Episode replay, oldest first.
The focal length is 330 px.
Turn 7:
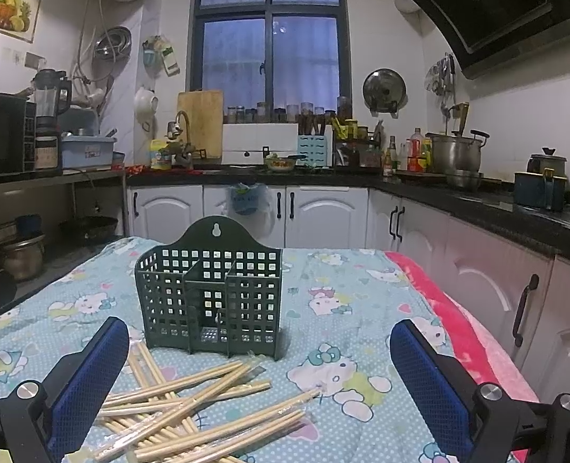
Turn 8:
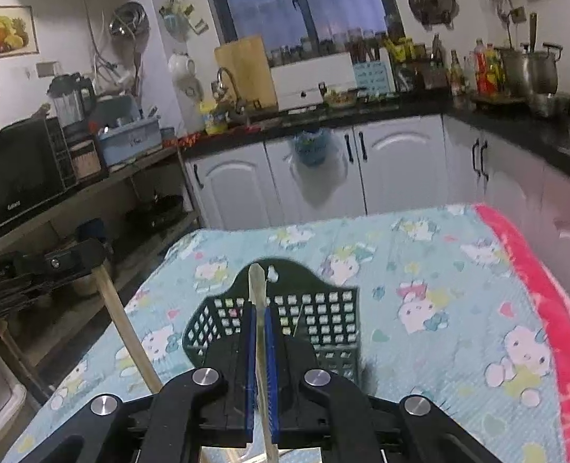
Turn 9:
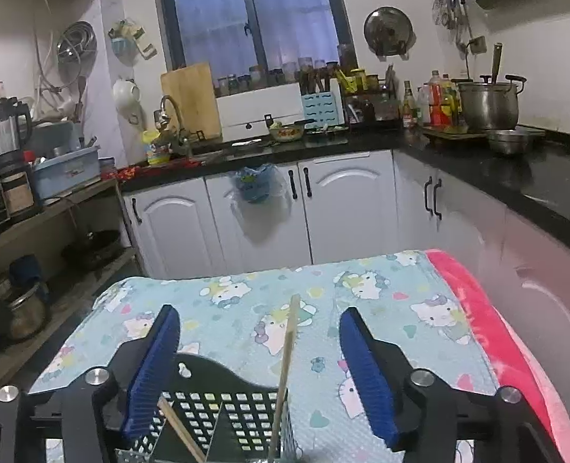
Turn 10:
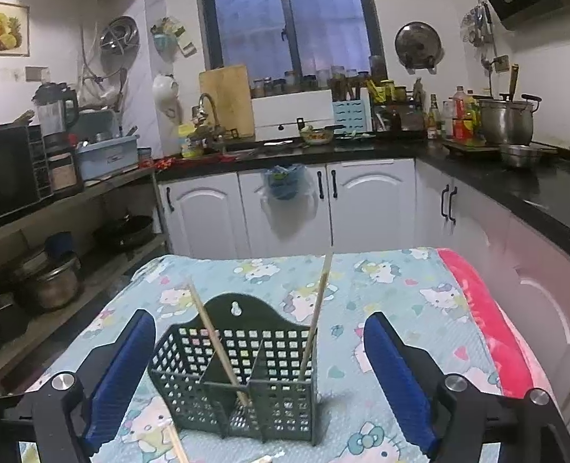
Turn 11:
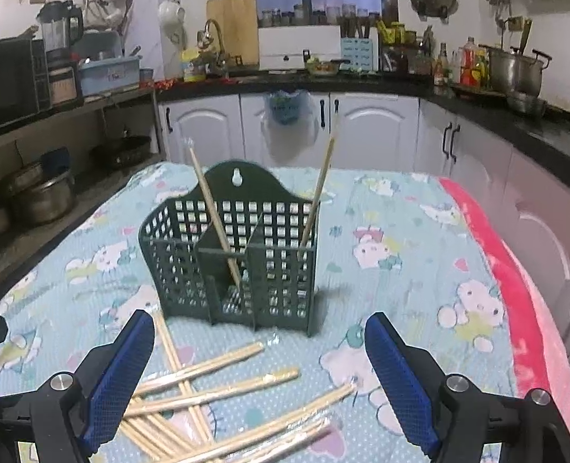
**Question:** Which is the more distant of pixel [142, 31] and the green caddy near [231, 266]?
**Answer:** Pixel [142, 31]

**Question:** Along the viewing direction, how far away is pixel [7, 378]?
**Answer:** 23.6 cm

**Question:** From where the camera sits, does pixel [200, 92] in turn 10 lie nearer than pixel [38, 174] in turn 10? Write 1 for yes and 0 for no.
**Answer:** 0

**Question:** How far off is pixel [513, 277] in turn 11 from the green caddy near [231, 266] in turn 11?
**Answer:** 38.2 cm

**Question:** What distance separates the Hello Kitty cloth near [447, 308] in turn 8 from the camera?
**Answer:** 40.7 cm

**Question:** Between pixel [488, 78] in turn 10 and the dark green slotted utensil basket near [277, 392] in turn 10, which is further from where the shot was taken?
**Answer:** Pixel [488, 78] in turn 10

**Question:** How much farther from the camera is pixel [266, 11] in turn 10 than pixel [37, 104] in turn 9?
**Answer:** 61.8 cm

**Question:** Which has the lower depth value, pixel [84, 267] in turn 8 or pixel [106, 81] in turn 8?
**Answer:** Pixel [84, 267] in turn 8

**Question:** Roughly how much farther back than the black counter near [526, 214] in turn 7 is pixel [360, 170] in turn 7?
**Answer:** 149.4 cm

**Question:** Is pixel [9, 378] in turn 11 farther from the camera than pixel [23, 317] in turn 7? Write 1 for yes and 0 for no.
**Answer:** 0

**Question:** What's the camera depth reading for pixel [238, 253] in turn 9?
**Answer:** 149.2 cm

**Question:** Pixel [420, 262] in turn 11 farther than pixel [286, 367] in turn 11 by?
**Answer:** 13.5 cm

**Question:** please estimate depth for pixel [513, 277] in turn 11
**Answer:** 37.0 cm

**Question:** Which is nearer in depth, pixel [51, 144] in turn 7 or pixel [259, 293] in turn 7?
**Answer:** Pixel [259, 293] in turn 7

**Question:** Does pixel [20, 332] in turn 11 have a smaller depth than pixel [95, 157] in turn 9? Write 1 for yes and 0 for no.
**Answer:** 1

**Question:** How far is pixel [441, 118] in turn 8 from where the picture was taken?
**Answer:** 122.4 cm

